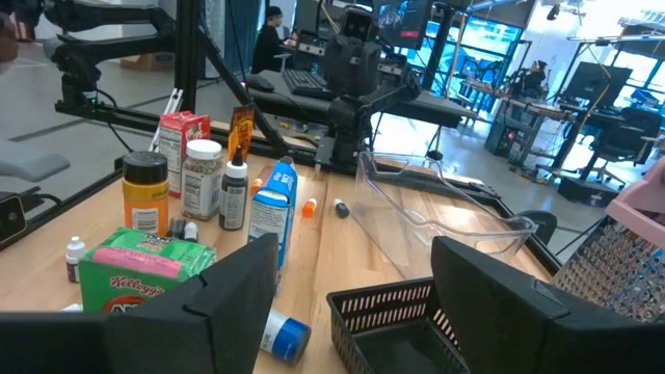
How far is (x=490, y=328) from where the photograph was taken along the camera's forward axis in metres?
0.074

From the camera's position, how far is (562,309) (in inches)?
2.39

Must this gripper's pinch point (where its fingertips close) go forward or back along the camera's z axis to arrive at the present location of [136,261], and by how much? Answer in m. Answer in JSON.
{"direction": "forward", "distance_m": 0.103}

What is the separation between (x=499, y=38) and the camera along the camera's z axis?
14.120 ft

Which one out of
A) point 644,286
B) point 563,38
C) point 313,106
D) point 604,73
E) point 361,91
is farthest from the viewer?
point 563,38

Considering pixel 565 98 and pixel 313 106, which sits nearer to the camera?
pixel 313 106

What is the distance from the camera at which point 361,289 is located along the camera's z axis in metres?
0.335

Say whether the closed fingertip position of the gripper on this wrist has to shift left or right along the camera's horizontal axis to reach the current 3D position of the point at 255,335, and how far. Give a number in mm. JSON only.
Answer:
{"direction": "left", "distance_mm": 29}

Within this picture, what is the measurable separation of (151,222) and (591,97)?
4609 millimetres

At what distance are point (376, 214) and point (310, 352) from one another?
0.274 meters

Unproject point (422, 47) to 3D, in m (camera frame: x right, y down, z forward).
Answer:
(0.282, -0.432, 1.023)

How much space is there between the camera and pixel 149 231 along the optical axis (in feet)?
1.269

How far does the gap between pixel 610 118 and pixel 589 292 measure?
4.336 meters

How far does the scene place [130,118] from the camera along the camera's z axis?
74.2cm

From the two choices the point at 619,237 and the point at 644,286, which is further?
the point at 619,237

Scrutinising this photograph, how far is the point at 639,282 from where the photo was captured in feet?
0.935

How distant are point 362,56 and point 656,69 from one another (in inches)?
200.29

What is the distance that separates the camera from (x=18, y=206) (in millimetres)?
360

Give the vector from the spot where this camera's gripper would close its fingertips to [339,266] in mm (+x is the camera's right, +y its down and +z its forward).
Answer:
(2, 85, 343)

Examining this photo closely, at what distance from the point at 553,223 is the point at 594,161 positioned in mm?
4023

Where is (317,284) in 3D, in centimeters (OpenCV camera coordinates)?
(-1.5, 11.6, 41.1)

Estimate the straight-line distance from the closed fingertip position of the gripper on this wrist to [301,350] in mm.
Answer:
239

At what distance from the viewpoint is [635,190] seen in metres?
0.320

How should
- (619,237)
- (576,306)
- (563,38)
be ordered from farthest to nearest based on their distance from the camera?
(563,38) > (619,237) > (576,306)

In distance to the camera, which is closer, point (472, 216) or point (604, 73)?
point (472, 216)

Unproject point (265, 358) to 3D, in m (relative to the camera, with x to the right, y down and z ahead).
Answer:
(-0.058, 0.154, 0.304)
